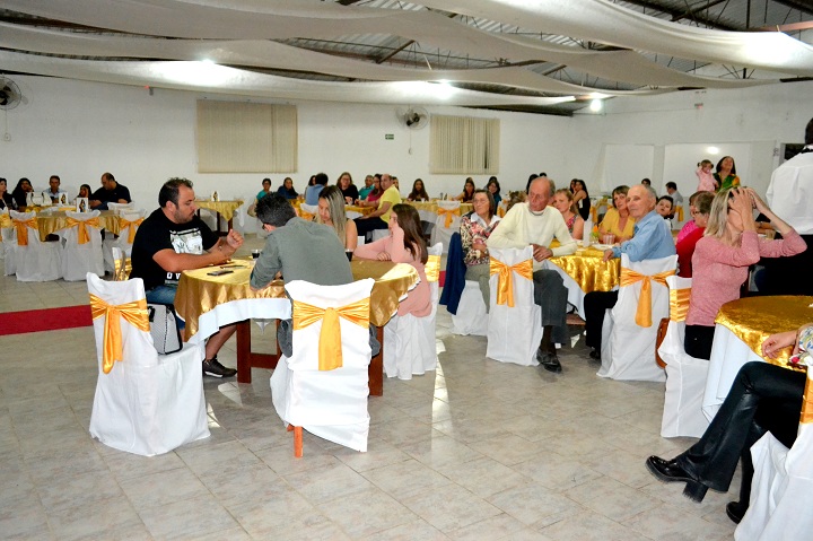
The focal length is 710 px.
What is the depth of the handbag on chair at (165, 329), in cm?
361.9
